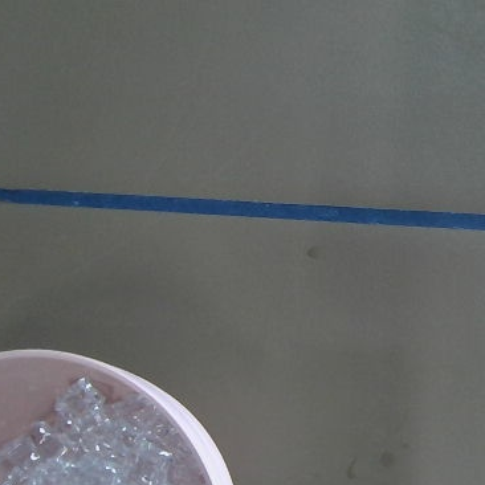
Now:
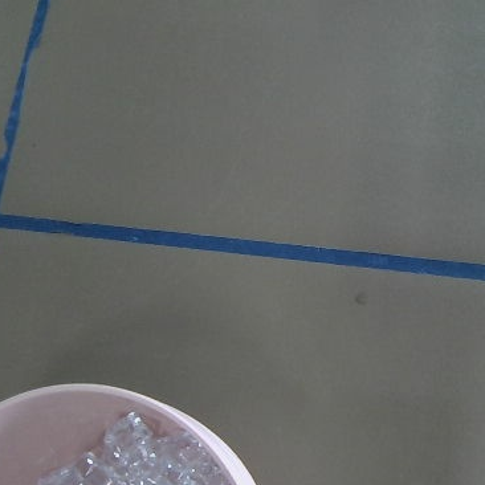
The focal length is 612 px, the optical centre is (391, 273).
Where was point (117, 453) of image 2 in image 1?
[69, 420]
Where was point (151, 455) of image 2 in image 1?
[105, 420]
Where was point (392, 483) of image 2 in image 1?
[354, 433]
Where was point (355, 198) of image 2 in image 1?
[302, 150]
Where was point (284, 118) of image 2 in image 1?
[224, 70]
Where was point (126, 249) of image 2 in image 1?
[67, 214]
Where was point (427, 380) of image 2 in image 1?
[384, 330]
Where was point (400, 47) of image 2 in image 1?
out of view
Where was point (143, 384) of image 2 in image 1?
[95, 351]
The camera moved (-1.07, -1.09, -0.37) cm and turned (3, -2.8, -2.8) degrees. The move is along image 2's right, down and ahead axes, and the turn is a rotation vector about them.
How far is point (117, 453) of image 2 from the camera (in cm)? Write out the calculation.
Match in image 1: (69, 420)
Lens distortion: small
With the camera's turn undone = (69, 420) rotated by (-3, 2.8, 2.8) degrees = (95, 435)
Shift in x = 95 - 117 = -22 px
Pixels from centre = 95 - 391 = -296 px
Depth = (focal length * move right - pixels from centre * move ahead) / shift = (612 * (-1.07) - (-296) * (-0.37)) / (-22) = (-654.84 - 109.52) / (-22) = -764.36 / (-22) = 34.7 cm
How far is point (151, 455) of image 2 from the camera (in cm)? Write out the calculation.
Match in image 1: (105, 420)
Lens distortion: small
With the camera's turn undone = (105, 420) rotated by (-3, 2.8, 2.8) degrees = (130, 437)
Shift in x = 130 - 151 = -21 px
Pixels from centre = 130 - 391 = -261 px
Depth = (focal length * move right - pixels from centre * move ahead) / shift = (612 * (-1.07) - (-261) * (-0.37)) / (-21) = (-654.84 - 96.57) / (-21) = -751.41 / (-21) = 35.8 cm
